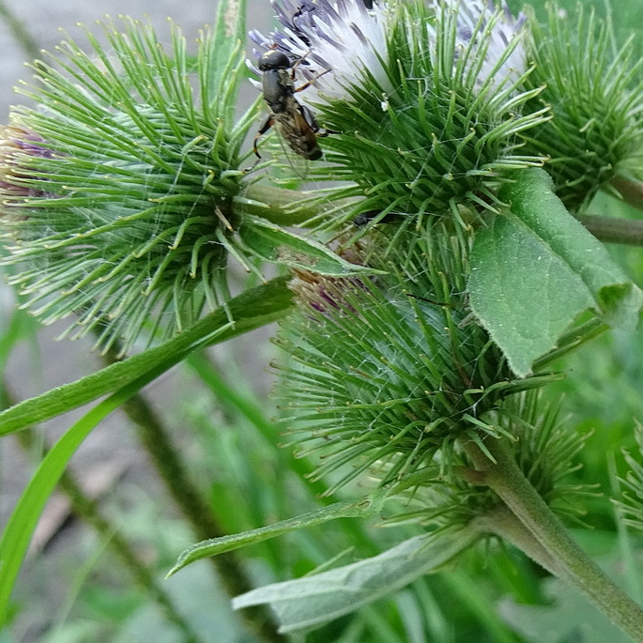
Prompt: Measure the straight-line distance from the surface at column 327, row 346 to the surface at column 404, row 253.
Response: Around 1.0 centimetres.

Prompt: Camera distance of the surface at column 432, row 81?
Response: The camera is 12.3 centimetres from the surface at column 432, row 81.

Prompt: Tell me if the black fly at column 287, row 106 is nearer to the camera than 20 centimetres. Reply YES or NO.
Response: YES.

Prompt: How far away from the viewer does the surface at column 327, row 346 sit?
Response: The depth is 12.3 centimetres.

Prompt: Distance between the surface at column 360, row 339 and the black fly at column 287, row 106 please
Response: Best guess: 2.0 centimetres.

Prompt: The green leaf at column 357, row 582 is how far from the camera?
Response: Maybe 13.3 centimetres.

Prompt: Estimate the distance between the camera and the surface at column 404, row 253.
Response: It's roughly 12.4 centimetres from the lens.

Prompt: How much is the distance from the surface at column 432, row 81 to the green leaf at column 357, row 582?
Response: Somewhere around 4.6 centimetres.

